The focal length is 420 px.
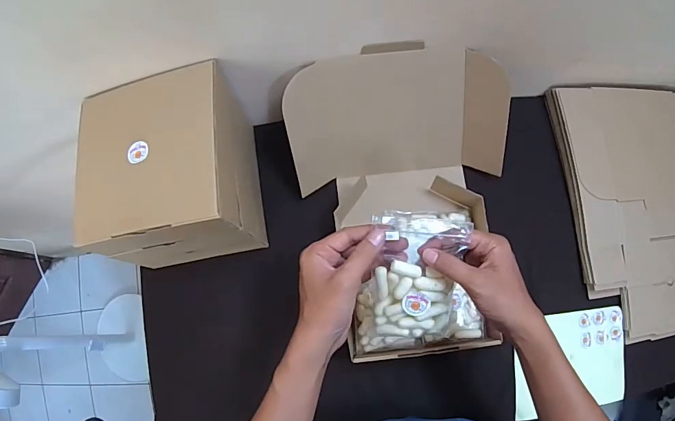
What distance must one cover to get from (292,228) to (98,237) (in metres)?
0.291

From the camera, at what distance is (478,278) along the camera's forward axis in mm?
375

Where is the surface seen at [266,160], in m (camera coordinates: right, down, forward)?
(-0.114, -0.080, 0.670)

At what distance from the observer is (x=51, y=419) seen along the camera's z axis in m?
1.260

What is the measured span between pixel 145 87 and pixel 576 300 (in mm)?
698

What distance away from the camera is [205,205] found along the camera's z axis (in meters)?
0.443

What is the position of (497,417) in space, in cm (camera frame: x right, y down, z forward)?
(24.7, 31.2, 55.7)

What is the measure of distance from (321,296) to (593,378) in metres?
0.498

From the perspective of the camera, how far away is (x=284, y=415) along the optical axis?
363mm

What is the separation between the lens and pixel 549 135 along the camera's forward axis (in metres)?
0.647

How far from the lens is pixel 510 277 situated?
378mm

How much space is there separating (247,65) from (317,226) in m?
0.259

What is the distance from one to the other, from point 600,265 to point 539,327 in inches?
12.01

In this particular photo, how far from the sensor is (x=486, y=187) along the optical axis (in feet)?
2.113

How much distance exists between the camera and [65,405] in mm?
1273

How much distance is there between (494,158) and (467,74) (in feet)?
0.441

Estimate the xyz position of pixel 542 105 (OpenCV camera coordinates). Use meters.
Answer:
(0.351, -0.190, 0.655)

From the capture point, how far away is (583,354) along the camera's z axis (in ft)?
1.835
